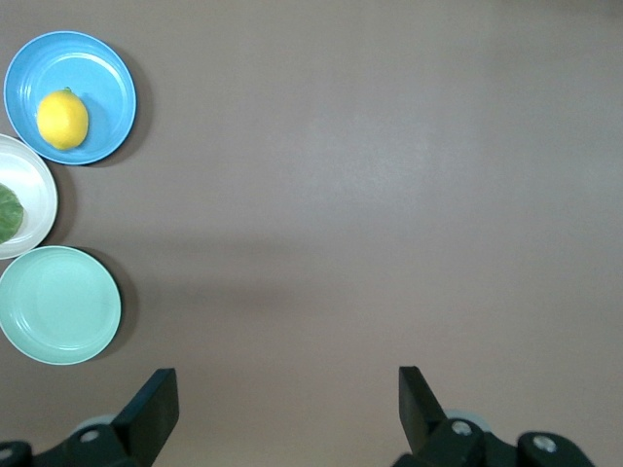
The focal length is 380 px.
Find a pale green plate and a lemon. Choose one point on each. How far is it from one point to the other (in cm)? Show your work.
Pale green plate: pixel (59, 296), depth ≈ 62.0 cm
Lemon: pixel (61, 114), depth ≈ 53.5 cm
Difference across the image ≈ 28.2 cm
Depth difference = 62.0 - 53.5 = 8.5 cm
Total distance = √(difference across the image² + depth difference²) = √(28.2² + 8.5²) = 29.5 cm
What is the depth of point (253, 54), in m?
0.594
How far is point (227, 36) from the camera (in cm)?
59.0
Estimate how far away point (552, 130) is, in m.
0.614
